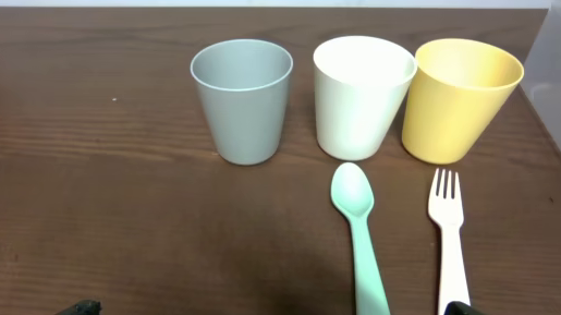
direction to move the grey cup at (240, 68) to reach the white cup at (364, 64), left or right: right
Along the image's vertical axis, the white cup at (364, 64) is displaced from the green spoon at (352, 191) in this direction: up.
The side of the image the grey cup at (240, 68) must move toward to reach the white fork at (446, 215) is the right.
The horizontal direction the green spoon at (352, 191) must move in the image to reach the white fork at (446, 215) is right.
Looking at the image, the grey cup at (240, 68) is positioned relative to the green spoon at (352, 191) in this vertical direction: up.
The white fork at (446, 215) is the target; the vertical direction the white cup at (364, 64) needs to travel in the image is down.
